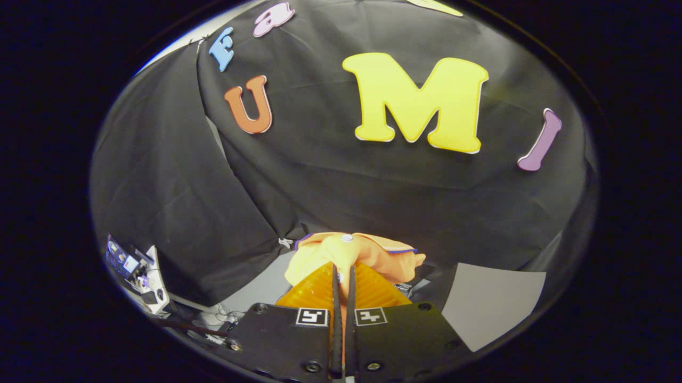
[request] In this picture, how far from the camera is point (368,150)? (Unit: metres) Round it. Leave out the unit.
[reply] 0.52
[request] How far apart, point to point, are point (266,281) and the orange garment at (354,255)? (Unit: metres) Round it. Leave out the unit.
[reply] 1.40
